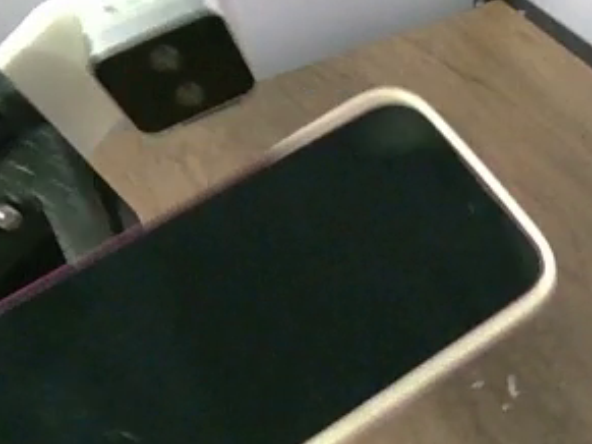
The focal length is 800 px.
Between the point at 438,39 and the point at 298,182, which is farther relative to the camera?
the point at 438,39

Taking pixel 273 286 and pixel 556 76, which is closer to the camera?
pixel 273 286

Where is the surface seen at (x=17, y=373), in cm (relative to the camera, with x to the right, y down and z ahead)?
(-6.6, 3.6, 18.9)

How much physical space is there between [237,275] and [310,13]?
0.617 m

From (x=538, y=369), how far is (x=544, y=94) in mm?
279

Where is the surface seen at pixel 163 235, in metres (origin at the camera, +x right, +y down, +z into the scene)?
(-0.034, 0.004, 0.207)

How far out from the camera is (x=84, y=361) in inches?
7.53

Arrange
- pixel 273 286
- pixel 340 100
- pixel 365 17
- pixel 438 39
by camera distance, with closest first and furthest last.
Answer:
pixel 273 286
pixel 340 100
pixel 438 39
pixel 365 17

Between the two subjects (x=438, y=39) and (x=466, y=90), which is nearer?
(x=466, y=90)

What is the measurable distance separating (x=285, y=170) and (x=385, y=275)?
4.0cm

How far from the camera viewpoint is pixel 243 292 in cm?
20.1

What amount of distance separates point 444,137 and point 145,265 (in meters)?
0.089

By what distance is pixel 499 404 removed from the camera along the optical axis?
0.449 m

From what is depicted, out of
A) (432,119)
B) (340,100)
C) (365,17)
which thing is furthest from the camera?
(365,17)

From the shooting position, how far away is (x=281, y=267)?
8.06 inches

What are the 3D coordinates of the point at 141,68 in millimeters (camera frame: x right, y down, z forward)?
(-44, -44, 232)

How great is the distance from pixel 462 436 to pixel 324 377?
0.274m

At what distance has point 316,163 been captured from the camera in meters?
0.218

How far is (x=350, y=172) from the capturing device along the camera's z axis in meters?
0.217

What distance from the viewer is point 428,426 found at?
1.464 ft

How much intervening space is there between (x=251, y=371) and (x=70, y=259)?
5.7 cm

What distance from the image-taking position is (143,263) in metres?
0.204

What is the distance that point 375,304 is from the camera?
20.0 cm
